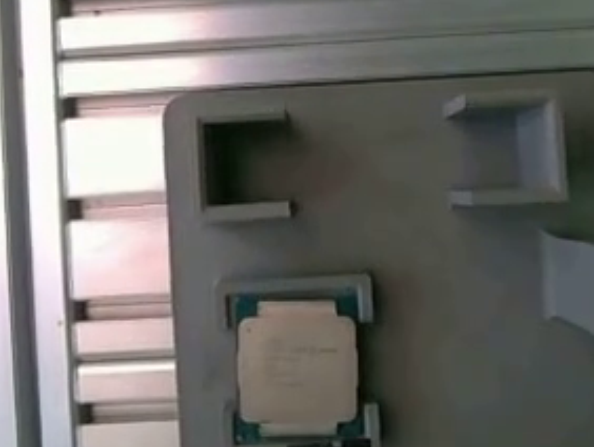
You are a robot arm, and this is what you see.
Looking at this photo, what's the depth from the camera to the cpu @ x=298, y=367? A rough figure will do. 31 cm
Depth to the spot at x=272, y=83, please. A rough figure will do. 32 cm
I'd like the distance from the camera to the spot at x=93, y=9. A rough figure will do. 33 cm
